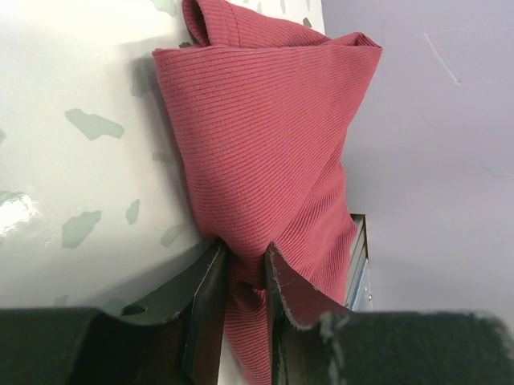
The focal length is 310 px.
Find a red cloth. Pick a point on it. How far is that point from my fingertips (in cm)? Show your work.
Where the fingertips would meet: pixel (244, 246), depth ≈ 14.8 cm
Red cloth: pixel (263, 98), depth ≈ 13.1 cm
Ahead = object depth − fingertip depth = 13.1 − 14.8 = -1.7 cm
Right of the fingertips ≈ 0.9 cm
Down from the fingertips ≈ -6.5 cm
Distance = √(ahead² + right² + down²) = √((-1.7)² + 0.9² + (-6.5)²) = 6.8 cm
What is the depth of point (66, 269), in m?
0.088
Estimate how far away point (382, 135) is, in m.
0.356
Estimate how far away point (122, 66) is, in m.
0.102
